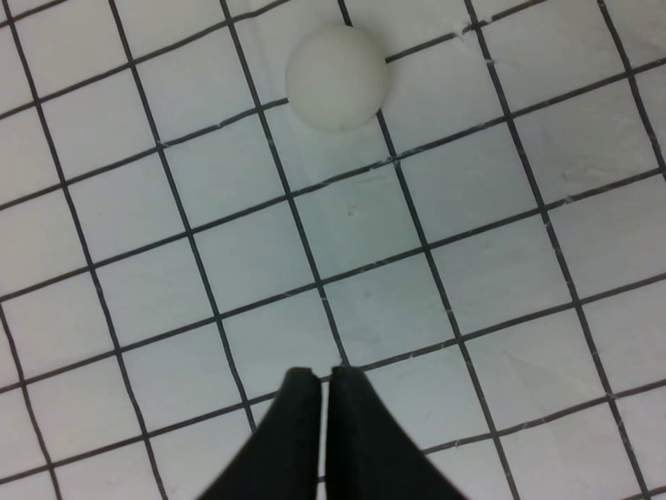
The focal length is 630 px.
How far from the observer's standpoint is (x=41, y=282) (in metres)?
0.278

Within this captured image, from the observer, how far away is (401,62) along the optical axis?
0.262 meters

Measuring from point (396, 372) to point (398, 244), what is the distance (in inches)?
2.09

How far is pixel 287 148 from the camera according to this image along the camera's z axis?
0.874ft

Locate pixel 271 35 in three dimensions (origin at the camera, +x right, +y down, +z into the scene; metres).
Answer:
(-0.026, -0.091, 0.268)

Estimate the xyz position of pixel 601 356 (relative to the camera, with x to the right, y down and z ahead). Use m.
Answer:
(0.105, 0.042, 0.251)

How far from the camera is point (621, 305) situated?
250mm

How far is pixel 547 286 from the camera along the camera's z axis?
253mm

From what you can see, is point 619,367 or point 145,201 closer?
point 619,367

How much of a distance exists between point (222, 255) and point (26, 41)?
13.3cm

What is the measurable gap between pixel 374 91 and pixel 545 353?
124mm

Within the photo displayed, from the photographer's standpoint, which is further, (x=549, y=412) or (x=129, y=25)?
(x=129, y=25)

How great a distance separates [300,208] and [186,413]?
0.102 meters

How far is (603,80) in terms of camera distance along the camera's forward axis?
0.829 ft

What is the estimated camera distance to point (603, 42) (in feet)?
0.829

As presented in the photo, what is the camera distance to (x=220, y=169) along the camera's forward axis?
269mm

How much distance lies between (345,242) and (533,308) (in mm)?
80

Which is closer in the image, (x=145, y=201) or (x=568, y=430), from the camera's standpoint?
(x=568, y=430)

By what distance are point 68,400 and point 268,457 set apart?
0.225 metres

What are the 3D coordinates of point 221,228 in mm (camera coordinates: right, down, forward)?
(-48, -9, 269)

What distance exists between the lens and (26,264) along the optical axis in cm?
27.9
